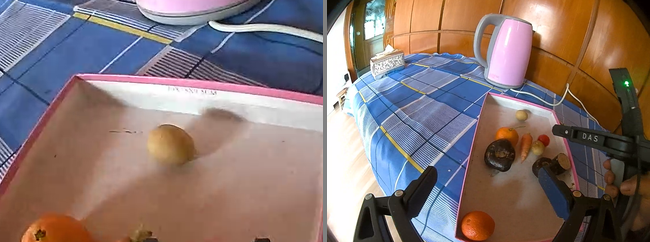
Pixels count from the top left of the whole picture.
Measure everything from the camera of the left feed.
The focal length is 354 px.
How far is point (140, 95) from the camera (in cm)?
24.1
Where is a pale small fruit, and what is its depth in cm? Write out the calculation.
Location: (170, 144)
Edges: (147, 145), (194, 145)
Apparent size = 194 - 147 = 47 px
Real size ≈ 2.8 cm
Distance = focal length · real size / apparent size = 354 · 2.8 / 47 = 21.1 cm
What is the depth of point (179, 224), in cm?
19.3
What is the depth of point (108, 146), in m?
0.236
